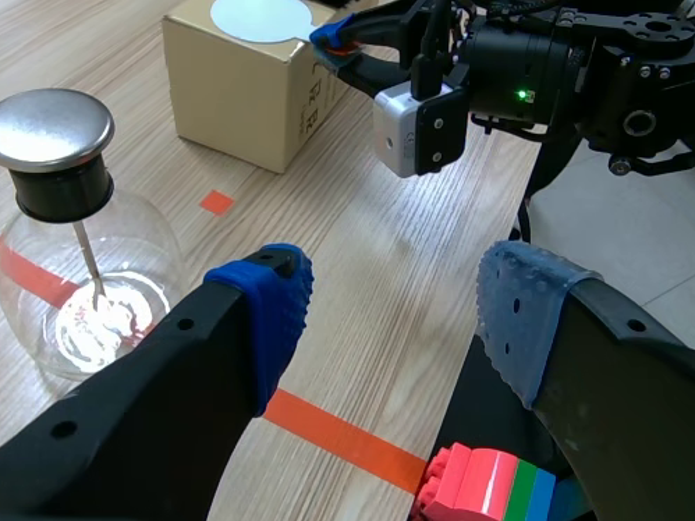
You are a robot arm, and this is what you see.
farthest of the spot at pixel (6, 474) and the spot at pixel (36, 291) - The spot at pixel (36, 291)
depth difference (the spot at pixel (133, 45) farther than the spot at pixel (48, 329)) - 23.6 cm
the spot at pixel (460, 174) depth from viewpoint - 45.5 cm
the spot at pixel (351, 212) vs the spot at pixel (46, 238) closest - The spot at pixel (46, 238)
point-to-point distance the spot at pixel (133, 45)–the spot at pixel (46, 238) - 33.0 cm
